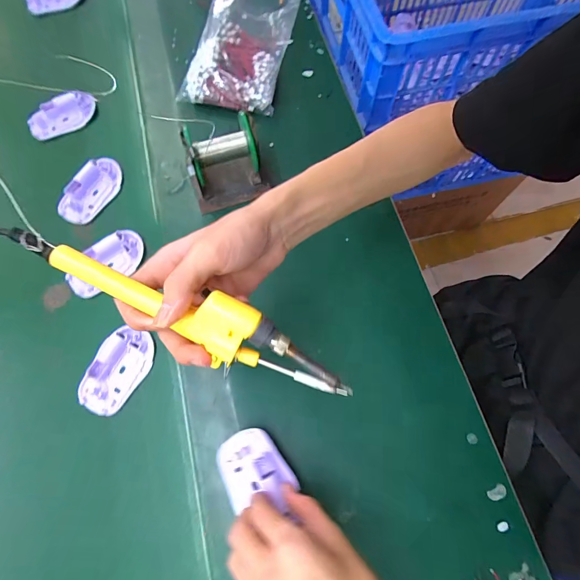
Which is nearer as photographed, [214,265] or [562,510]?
[214,265]

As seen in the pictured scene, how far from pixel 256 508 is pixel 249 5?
26.10 inches

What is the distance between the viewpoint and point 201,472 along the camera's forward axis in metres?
0.345

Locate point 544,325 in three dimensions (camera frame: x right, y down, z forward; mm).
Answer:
(248, 34, 335)

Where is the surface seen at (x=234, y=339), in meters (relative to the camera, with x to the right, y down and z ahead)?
(-0.037, 0.033, 0.226)

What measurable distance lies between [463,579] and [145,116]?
0.651m

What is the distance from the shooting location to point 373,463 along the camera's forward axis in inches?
13.71

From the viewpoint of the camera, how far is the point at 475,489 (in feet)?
1.131

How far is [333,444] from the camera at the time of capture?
0.352 metres

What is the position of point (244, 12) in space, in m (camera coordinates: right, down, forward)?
(-0.072, -0.437, 0.540)

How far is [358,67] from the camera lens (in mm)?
561

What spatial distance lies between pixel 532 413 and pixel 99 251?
1.698 ft

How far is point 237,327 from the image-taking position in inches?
8.82

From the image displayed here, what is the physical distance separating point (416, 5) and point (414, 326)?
2.768 feet

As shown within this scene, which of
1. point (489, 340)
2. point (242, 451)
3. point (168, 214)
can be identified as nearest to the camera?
point (242, 451)

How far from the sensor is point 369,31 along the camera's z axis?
1.556 feet

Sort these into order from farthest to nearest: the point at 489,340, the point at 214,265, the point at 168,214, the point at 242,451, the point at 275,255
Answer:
the point at 168,214, the point at 489,340, the point at 242,451, the point at 275,255, the point at 214,265

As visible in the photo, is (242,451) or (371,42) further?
(371,42)

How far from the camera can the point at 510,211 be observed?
3.919 feet

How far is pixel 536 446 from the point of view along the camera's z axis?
358 mm

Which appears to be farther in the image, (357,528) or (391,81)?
(391,81)

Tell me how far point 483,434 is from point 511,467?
5.1 centimetres

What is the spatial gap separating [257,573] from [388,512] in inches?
6.15
